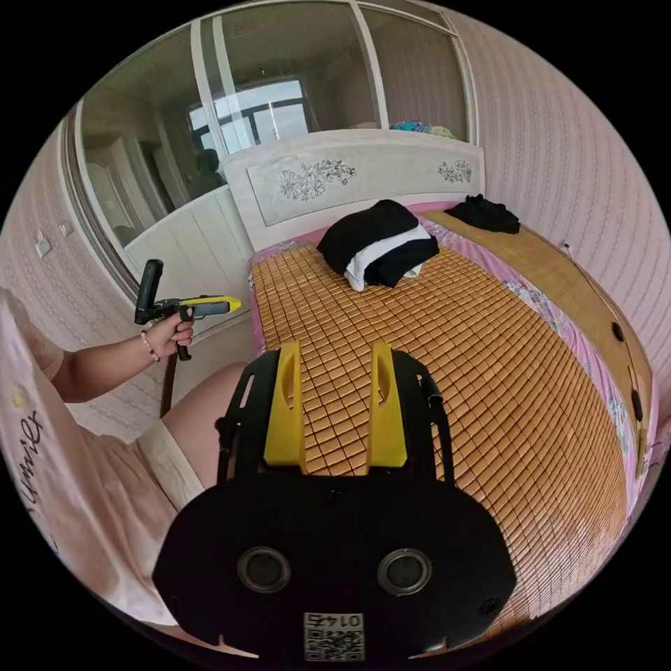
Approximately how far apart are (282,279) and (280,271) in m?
0.064

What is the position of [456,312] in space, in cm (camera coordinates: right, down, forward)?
(34.0, -8.3, 48.9)

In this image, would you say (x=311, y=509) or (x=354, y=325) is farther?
(x=354, y=325)

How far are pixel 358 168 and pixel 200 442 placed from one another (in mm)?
1252

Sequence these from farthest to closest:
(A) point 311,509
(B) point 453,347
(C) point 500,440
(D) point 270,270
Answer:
(D) point 270,270
(B) point 453,347
(C) point 500,440
(A) point 311,509

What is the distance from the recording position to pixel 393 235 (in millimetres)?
492

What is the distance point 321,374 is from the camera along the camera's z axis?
431 millimetres

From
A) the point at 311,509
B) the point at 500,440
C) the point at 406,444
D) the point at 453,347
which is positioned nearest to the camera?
the point at 311,509

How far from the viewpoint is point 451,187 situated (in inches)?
38.62

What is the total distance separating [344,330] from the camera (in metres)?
0.498

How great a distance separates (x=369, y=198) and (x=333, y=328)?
883 millimetres

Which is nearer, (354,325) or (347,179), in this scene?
(354,325)

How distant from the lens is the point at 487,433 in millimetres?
293

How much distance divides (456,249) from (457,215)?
0.511 metres

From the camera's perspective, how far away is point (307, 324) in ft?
1.741

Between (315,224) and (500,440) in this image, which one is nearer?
(500,440)

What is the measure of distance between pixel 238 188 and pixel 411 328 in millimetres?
968

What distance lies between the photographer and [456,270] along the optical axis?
1.984ft

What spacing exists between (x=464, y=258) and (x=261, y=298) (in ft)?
2.618

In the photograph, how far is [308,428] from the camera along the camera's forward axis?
0.359 metres

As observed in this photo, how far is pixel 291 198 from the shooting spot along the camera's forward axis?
80.2cm

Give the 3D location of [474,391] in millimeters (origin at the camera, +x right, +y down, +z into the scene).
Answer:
(299, 105, 351)

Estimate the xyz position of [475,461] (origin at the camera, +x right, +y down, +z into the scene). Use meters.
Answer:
(0.259, 0.221, 0.267)
